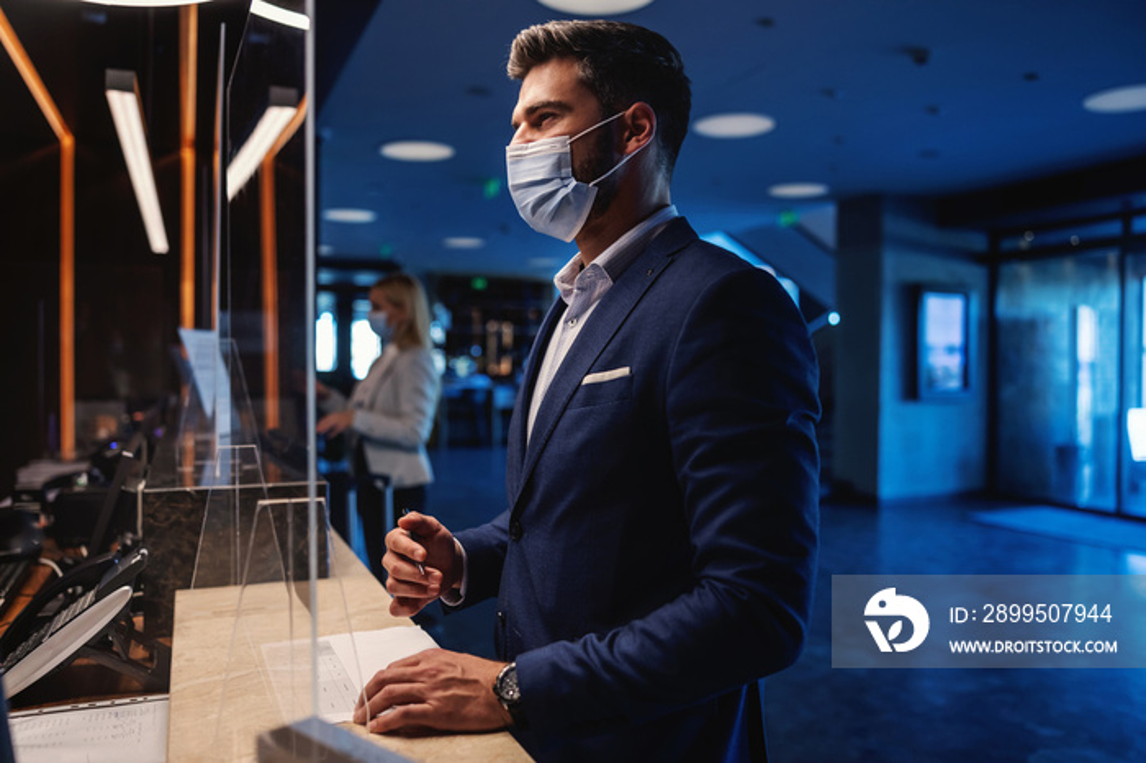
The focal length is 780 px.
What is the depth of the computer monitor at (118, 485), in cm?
182.7
